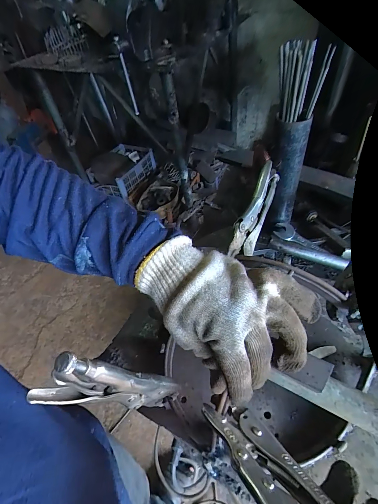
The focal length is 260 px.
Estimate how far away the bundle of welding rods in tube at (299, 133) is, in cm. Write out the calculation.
Edge pixels: (315, 40), (269, 219)
Physical size parallel to the image plane ≈ 28.7 cm
Apparent size = sqrt((315 - 269)^2 + (219 - 40)^2) = 185 px
Distance = focal length * physical size / apparent size = 260 * 28.7 / 185 = 40.3 cm
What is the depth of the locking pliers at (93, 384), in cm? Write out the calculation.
Edge pixels: (29, 390), (175, 398)
Physical size parallel to the image plane ≈ 13.1 cm
Apparent size = sqrt((175 - 29)^2 + (398 - 390)^2) = 146 px
Distance = focal length * physical size / apparent size = 260 * 13.1 / 146 = 23.3 cm
